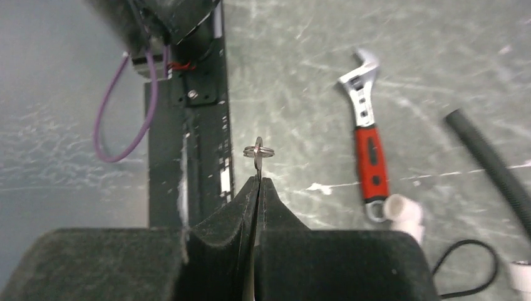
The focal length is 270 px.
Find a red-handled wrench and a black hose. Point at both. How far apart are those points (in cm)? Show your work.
Red-handled wrench: pixel (356, 81), depth ≈ 40.2 cm
Black hose: pixel (510, 186), depth ≈ 35.3 cm
Difference in the image plane ≈ 24.0 cm
Depth difference = 40.2 - 35.3 = 4.9 cm
Straight-line distance = √(difference in the image plane² + depth difference²) = √(24.0² + 4.9²) = 24.5 cm
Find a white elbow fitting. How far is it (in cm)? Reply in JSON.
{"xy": [402, 209], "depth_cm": 32.9}
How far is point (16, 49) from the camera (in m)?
0.457
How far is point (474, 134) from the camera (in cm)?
36.8
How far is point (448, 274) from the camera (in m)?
0.348
